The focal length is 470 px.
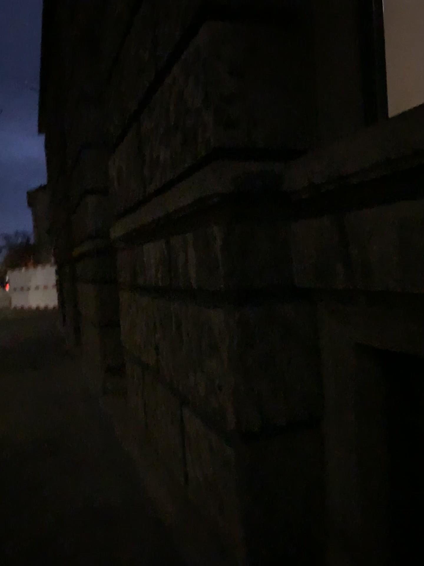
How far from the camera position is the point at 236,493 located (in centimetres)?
176

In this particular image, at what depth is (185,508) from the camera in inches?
95.1

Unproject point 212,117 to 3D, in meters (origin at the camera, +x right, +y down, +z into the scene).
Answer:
(0.00, -0.56, 1.66)

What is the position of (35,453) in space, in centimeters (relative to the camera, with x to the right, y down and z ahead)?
(-136, 137, 366)

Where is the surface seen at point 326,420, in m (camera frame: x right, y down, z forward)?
(0.44, 0.54, 1.79)

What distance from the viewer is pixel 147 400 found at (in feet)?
9.71

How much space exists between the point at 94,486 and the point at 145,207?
1.86m

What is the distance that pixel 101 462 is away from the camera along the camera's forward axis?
3.46 m

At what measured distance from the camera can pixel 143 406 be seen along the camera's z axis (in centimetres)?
309

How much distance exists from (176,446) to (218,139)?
1560 millimetres

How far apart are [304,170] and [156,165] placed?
0.97 m

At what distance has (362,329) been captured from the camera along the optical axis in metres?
1.54

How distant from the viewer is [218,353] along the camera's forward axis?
5.71ft

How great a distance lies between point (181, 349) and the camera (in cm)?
216

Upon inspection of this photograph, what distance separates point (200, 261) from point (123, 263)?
1711 millimetres

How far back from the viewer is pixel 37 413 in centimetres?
473

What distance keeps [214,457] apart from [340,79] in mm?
1540
